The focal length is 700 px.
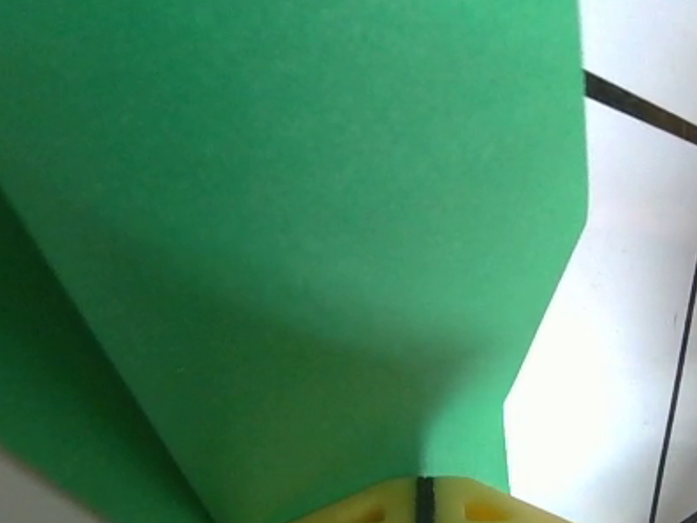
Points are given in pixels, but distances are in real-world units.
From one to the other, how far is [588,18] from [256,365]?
7.6 centimetres

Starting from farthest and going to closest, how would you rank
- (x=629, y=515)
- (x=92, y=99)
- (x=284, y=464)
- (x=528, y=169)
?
1. (x=629, y=515)
2. (x=528, y=169)
3. (x=284, y=464)
4. (x=92, y=99)

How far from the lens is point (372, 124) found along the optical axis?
2.98 inches

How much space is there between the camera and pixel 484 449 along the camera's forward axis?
105 millimetres

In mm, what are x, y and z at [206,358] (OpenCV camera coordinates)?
(-14, 9, 70)

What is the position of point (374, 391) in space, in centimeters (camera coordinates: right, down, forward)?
(0.3, 1.6, 8.5)

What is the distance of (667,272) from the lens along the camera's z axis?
0.478 ft

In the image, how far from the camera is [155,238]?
0.210 feet

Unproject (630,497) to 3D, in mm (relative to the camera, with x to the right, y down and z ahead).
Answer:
(64, 54, 153)

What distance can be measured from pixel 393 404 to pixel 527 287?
0.03 meters

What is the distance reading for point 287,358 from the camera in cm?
7.6

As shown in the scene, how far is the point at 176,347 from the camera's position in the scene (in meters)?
0.07

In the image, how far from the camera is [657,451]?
160mm

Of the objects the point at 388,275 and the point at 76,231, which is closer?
the point at 76,231

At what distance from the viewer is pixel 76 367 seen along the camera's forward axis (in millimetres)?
63

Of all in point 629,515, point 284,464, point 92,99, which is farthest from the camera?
point 629,515

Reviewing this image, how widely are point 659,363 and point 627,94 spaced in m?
0.07

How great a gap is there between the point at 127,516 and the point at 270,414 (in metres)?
0.02

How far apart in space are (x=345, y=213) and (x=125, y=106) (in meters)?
0.03

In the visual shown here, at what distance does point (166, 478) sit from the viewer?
0.231 ft

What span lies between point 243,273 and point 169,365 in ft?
0.04

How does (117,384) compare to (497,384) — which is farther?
(497,384)
